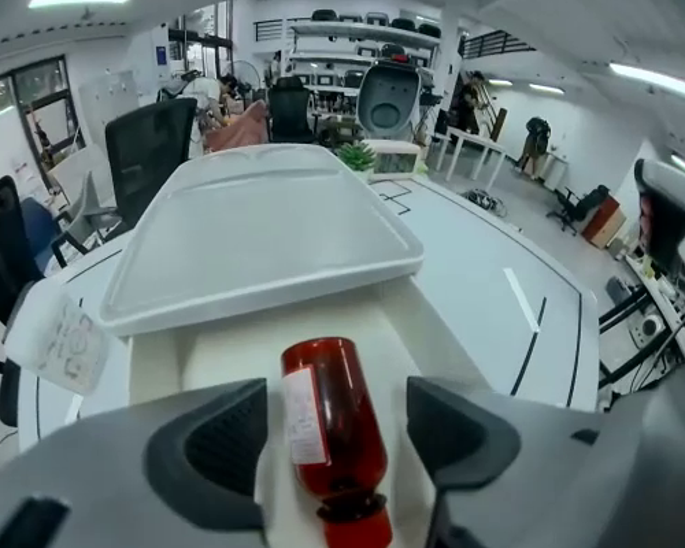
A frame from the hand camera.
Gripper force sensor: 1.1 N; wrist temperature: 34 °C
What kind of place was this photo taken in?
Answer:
It looks like a large indoor workshop or office with desks, chairs and shelves.
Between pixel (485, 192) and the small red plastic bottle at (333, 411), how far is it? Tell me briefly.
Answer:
About 327.7 centimetres apart.
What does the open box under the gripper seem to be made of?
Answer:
Plastic
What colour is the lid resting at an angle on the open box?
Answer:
White or light grey
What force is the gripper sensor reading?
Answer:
The gripper force sensor reads 1.1 N.
